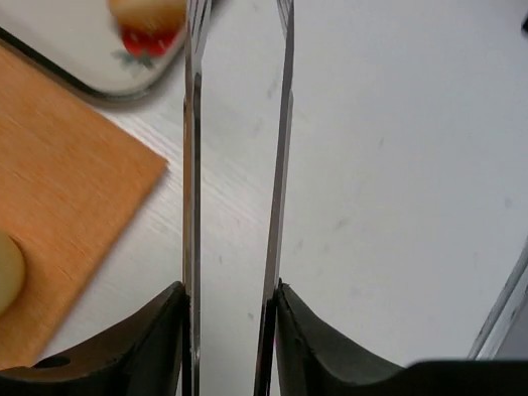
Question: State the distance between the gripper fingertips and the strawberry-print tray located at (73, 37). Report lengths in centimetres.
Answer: Around 26.1 cm to the strawberry-print tray located at (73, 37).

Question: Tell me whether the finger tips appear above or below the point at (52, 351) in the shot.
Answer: In the shot, the finger tips are above the point at (52, 351).

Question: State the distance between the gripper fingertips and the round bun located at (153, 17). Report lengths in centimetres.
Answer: Around 23.5 cm to the round bun located at (153, 17).

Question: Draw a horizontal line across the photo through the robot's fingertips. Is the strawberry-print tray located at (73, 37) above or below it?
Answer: The strawberry-print tray located at (73, 37) appears above the robot's fingertips in the photo.

